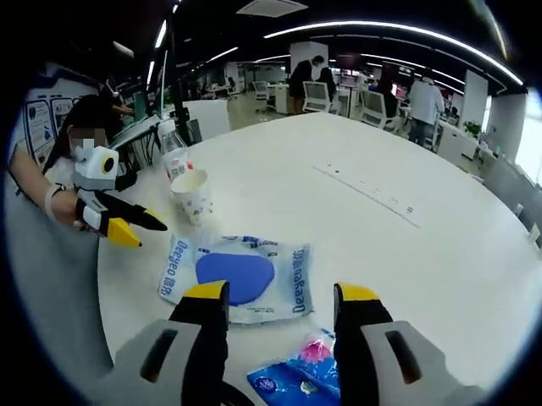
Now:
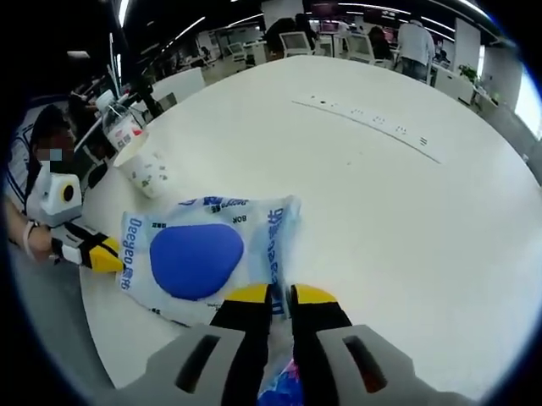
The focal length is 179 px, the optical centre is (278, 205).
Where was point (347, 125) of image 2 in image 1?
[352, 195]
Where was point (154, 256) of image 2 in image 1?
[199, 273]
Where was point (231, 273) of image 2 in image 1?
[265, 289]
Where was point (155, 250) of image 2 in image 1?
[200, 268]
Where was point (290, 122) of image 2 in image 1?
[310, 186]
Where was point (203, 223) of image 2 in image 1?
[243, 254]
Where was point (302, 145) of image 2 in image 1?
[318, 208]
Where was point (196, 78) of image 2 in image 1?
[222, 111]
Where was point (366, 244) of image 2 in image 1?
[353, 281]
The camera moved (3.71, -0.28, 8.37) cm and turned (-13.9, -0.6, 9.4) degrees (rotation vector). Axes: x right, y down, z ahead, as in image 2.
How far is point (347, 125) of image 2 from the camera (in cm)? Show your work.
In image 1: (352, 195)
Lens distortion: too large to triangulate
Depth ≈ 24.5 cm
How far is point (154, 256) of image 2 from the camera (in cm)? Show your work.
In image 1: (199, 273)
Lens distortion: too large to triangulate
Depth ≈ 15.2 cm
